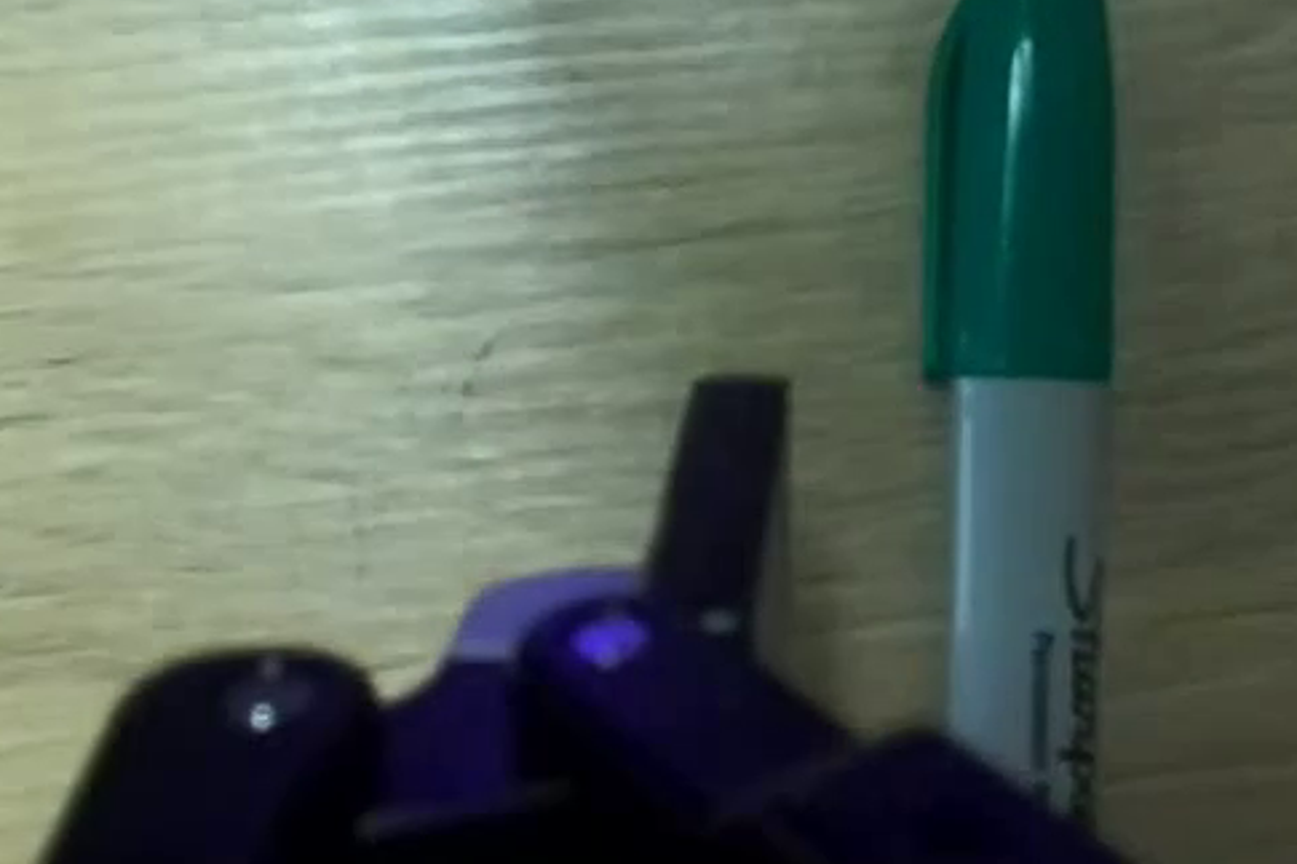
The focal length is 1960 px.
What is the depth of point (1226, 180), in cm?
23.5
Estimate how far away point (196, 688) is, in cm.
10.8
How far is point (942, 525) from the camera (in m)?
0.227
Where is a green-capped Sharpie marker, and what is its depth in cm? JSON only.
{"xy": [1028, 81], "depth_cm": 21.4}
